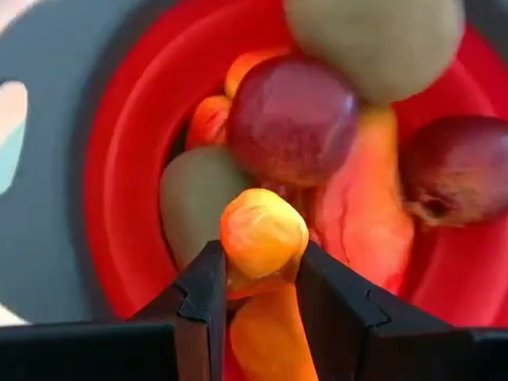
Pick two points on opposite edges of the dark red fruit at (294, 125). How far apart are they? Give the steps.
Physical size ≈ 4.2 cm
Edge pixels: (232, 103), (351, 146)
Size in the image = √((351 - 232)² + (146 - 103)²) = 127 px
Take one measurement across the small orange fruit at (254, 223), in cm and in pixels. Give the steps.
Physical size ≈ 2.5 cm
Edge pixels: (237, 197), (284, 268)
Size in the image = √((284 - 237)² + (268 - 197)²) = 85 px
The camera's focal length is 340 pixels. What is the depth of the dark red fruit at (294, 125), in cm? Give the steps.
Depth = focal length · physical size / size in the image = 340 · 4.2 / 127 = 11.2 cm
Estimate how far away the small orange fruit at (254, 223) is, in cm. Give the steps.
Depth = focal length · physical size / size in the image = 340 · 2.5 / 85 = 10.0 cm
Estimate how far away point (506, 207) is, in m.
0.127
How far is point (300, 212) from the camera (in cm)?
13.9
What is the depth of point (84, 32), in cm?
10.2
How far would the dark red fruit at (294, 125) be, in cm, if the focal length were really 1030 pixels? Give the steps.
Depth = focal length · physical size / size in the image = 1030 · 4.2 / 127 = 34.1 cm
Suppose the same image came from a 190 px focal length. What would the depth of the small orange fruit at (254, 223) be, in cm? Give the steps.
Depth = focal length · physical size / size in the image = 190 · 2.5 / 85 = 5.6 cm
